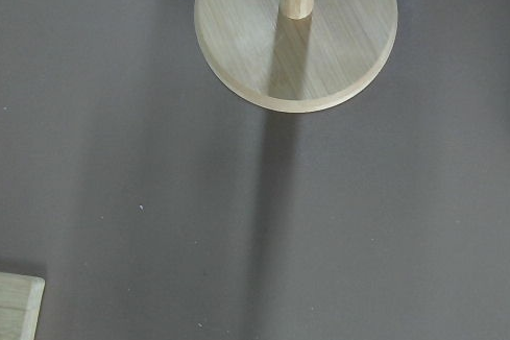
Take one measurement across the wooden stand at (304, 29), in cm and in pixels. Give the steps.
Real span ~ 14.7 cm
Opposite edges: (196, 29), (395, 29)
Span in pixels = 395 - 196 = 199 px
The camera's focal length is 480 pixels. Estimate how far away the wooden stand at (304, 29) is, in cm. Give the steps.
Distance = focal length * real span / span in pixels = 480 * 14.7 / 199 = 35.5 cm
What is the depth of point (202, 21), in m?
0.35
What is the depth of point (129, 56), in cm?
35.9
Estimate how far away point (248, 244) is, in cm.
34.2
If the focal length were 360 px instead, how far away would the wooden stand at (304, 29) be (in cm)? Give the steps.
Distance = focal length * real span / span in pixels = 360 * 14.7 / 199 = 26.6 cm
